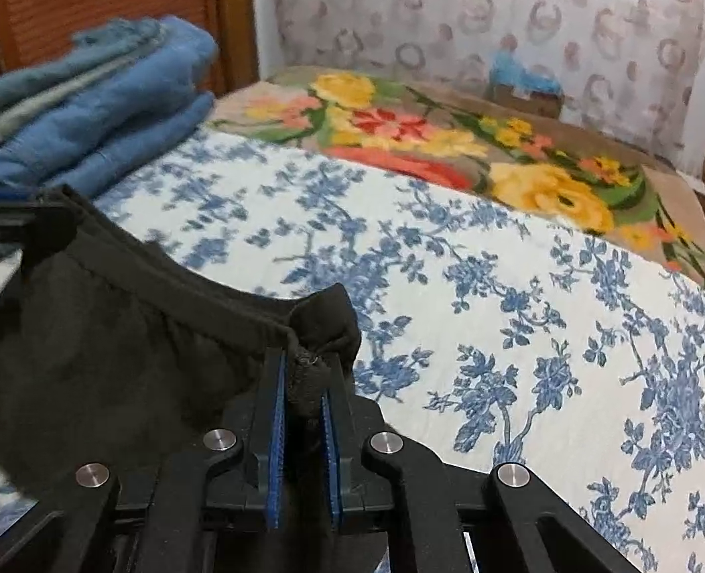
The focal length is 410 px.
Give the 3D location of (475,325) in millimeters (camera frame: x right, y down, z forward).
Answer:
(70, 23, 228)

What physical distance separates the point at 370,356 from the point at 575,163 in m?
1.026

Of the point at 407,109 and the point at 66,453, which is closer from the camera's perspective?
the point at 66,453

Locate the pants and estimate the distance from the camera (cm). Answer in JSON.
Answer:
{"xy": [96, 346], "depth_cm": 15.0}

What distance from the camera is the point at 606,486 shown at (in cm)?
15.7

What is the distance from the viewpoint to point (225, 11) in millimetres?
1090

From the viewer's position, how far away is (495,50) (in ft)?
5.293

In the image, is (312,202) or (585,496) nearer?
(585,496)

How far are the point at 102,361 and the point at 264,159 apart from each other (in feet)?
0.830

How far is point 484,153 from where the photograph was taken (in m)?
0.973

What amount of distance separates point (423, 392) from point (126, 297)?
14.6 centimetres

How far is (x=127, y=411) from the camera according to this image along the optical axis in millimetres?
143

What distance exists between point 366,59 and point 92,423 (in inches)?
84.55

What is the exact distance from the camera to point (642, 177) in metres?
0.953

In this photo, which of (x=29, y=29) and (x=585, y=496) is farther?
(x=29, y=29)

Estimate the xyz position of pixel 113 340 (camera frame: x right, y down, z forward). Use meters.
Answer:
(-0.099, 0.025, 0.151)

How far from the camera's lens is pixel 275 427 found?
0.275ft

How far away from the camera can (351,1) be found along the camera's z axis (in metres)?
1.699
